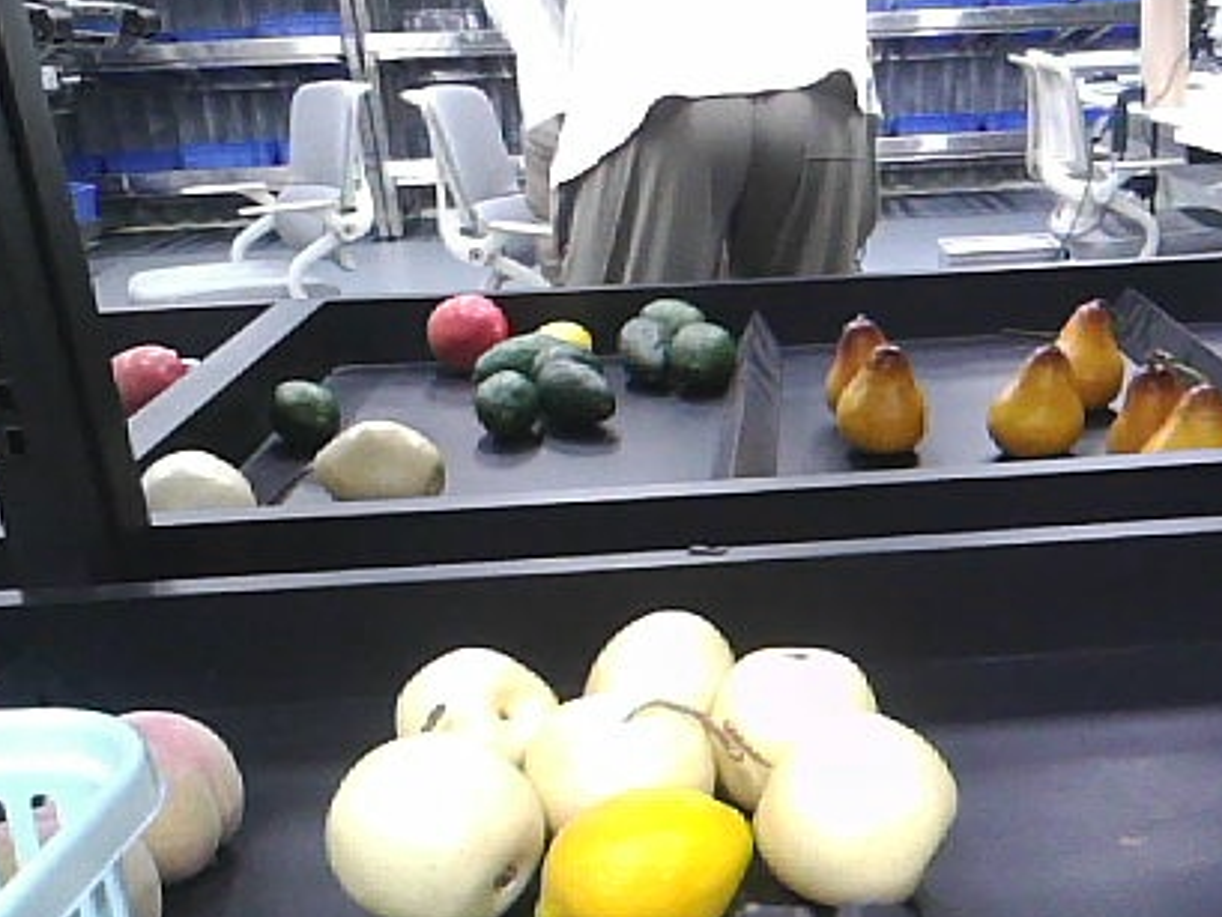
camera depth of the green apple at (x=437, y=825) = 58.9 centimeters.
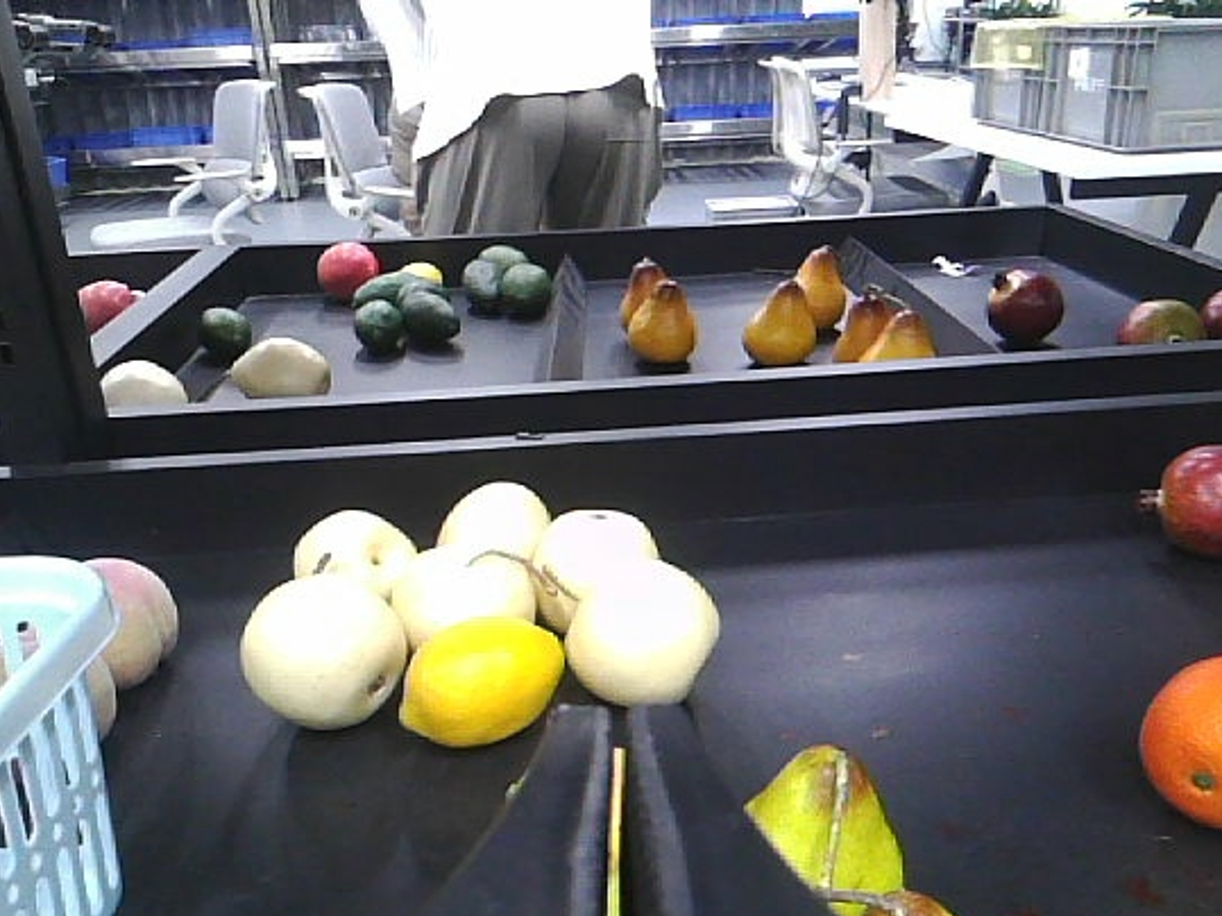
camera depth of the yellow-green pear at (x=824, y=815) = 42.7 centimeters.
